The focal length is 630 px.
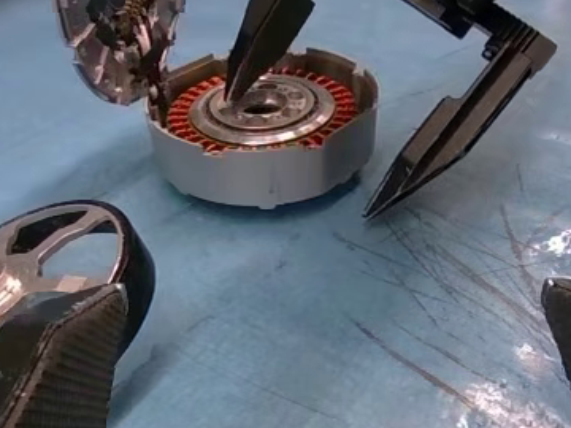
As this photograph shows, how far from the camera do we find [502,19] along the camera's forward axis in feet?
0.685

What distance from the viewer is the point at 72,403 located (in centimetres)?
8.0

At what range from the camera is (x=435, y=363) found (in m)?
0.172

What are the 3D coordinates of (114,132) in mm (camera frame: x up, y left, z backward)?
(39, 82, -303)

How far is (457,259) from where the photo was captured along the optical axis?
209 millimetres

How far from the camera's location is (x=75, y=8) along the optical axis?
198 mm

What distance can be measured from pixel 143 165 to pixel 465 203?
0.137 m

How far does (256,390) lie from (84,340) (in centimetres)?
8.8

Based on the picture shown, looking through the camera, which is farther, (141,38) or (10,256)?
(141,38)

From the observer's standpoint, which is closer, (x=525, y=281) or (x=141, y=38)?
(x=525, y=281)

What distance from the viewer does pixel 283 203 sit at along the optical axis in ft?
0.759

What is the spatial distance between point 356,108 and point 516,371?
13.2 cm

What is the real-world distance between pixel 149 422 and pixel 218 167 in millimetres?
96

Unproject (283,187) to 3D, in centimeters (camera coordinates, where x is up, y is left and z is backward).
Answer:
(0.9, 0.1, -22.8)

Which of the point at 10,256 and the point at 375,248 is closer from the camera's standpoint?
the point at 10,256

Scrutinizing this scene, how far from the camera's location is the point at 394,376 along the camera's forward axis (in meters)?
0.169

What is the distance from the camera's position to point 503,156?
26.4 centimetres
